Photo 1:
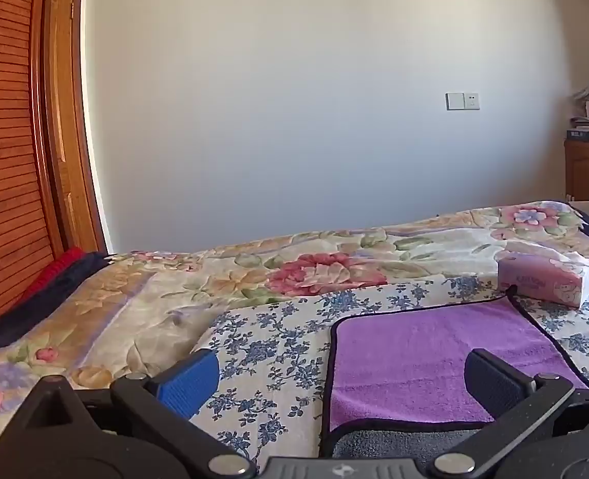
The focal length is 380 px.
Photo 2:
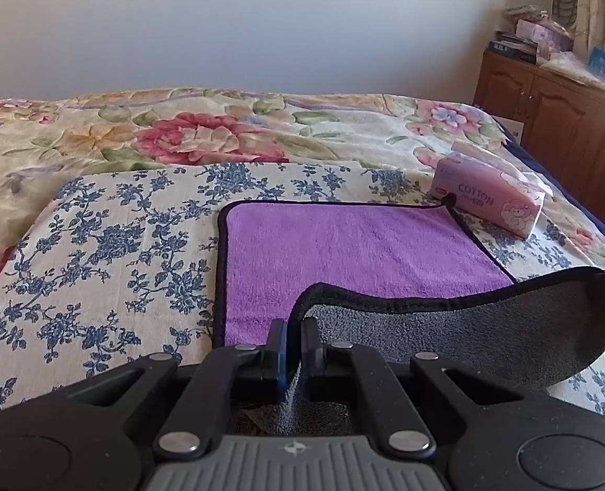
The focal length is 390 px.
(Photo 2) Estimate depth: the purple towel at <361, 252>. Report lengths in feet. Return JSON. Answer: {"estimate_ft": 1.2}
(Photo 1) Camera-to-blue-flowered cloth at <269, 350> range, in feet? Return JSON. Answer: {"estimate_ft": 1.7}
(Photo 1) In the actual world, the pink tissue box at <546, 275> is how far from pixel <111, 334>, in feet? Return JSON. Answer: {"estimate_ft": 2.5}
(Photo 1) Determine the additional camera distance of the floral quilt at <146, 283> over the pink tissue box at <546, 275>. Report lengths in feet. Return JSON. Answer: {"estimate_ft": 1.2}
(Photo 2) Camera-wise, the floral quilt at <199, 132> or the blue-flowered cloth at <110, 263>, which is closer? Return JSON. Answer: {"estimate": "blue-flowered cloth"}
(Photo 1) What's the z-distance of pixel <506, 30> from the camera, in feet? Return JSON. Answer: {"estimate_ft": 5.0}
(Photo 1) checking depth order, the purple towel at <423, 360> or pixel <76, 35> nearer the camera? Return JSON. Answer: {"estimate": "purple towel at <423, 360>"}
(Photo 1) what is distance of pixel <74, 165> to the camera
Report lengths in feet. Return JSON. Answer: {"estimate_ft": 5.6}
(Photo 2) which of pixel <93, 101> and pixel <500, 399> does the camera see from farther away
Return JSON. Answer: {"estimate": "pixel <93, 101>"}
